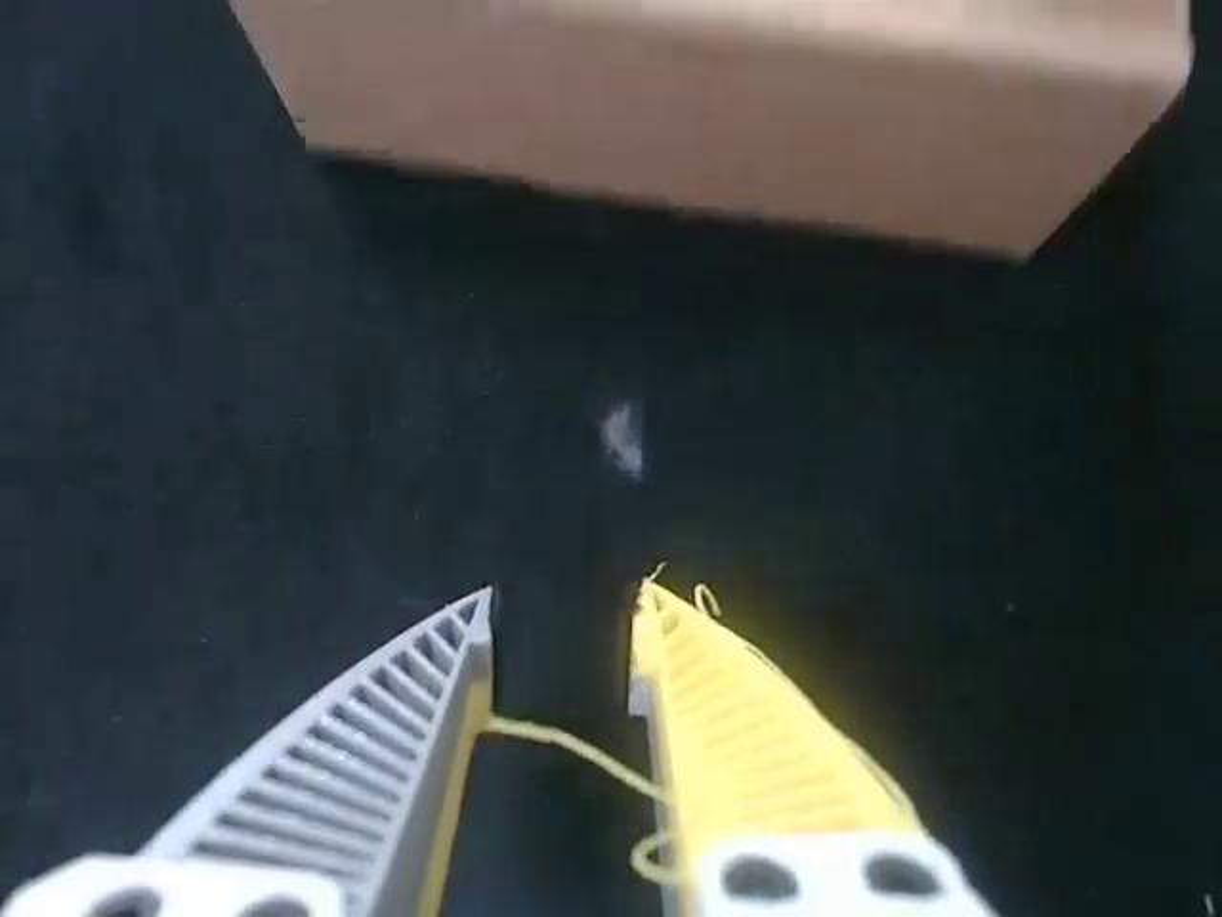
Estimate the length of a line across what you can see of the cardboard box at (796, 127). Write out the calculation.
True size ≈ 17.4 cm
Opposite edges: (300, 127), (1148, 127)
Size in the image = 1148 - 300 = 848 px
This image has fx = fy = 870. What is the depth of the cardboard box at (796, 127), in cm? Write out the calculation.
Depth = focal length * true size / size in the image = 870 * 17.4 / 848 = 17.9 cm
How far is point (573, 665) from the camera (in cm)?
15.7
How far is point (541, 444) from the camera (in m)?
0.188
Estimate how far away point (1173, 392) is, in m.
0.185
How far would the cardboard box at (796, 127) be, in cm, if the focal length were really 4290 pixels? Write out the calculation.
Depth = focal length * true size / size in the image = 4290 * 17.4 / 848 = 88.0 cm
